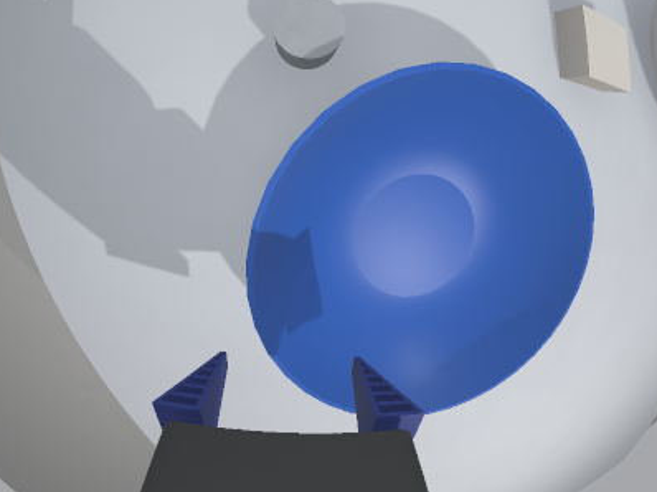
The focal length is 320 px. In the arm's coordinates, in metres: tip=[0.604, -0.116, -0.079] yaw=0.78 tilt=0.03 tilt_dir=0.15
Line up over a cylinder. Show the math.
Cylinder: at (307, 30)
Spot straight below the gripper: (290, 355)
Gap right in the image: about 0.002 m
Gap up in the image: about 0.157 m
Image right, in the arm's axes = (cos(yaw), sin(yaw)) = (cos(0.78), sin(0.78)) = (0.711, 0.703)
Image up, in the arm's axes = (-sin(yaw), cos(yaw)) = (-0.703, 0.711)
Move = gap right * image right + gap up * image up = 0.002 * (0.711, 0.703) + 0.157 * (-0.703, 0.711) = (-0.109, 0.113) m
Target = tip + move = (0.604, -0.116) + (-0.109, 0.113) = (0.495, -0.003) m
Length of the move = sqrt((-0.109)^2 + 0.113^2) = 0.157 m
Lined up before moving (within 0.02 m)? 0.157 >= 0.02, so no
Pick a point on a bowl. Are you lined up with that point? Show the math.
Bowl: at (421, 236)
Spot straight below the gripper: (290, 355)
Gap right in the image: about 0.078 m
Gap up in the image: about 0.052 m
Image right, in the arm's axes = (cos(yaw), sin(yaw)) = (cos(0.78), sin(0.78)) = (0.711, 0.703)
Image up, in the arm's axes = (-sin(yaw), cos(yaw)) = (-0.703, 0.711)
Move = gap right * image right + gap up * image up = 0.078 * (0.711, 0.703) + 0.052 * (-0.703, 0.711) = (0.019, 0.092) m
Target = tip + move = (0.604, -0.116) + (0.019, 0.092) = (0.623, -0.024) m
Length of the move = sqrt(0.019^2 + 0.092^2) = 0.094 m
Lined up (within 0.02 m)? 0.094 >= 0.02, so no
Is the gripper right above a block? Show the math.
Block: at (593, 50)
Spot straight below the gripper: (290, 355)
Gap right in the image: about 0.182 m
Gap up in the image: about 0.193 m
Image right, in the arm's axes = (cos(yaw), sin(yaw)) = (cos(0.78), sin(0.78)) = (0.711, 0.703)
Image up, in the arm's axes = (-sin(yaw), cos(yaw)) = (-0.703, 0.711)
Move = gap right * image right + gap up * image up = 0.182 * (0.711, 0.703) + 0.193 * (-0.703, 0.711) = (-0.006, 0.265) m
Target = tip + move = (0.604, -0.116) + (-0.006, 0.265) = (0.598, 0.149) m
Length of the move = sqrt((-0.006)^2 + 0.265^2) = 0.265 m
Lined up (within 0.02 m)? 0.265 >= 0.02, so no
